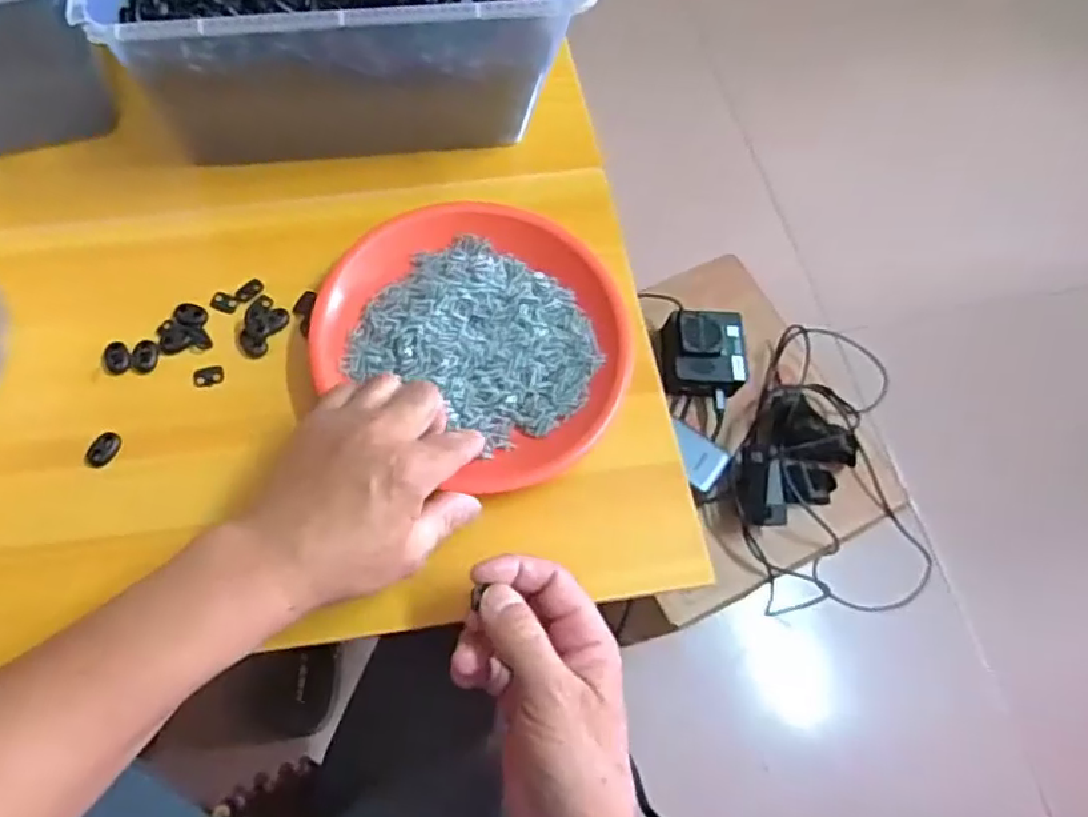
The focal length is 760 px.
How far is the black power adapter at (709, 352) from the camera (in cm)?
77.2
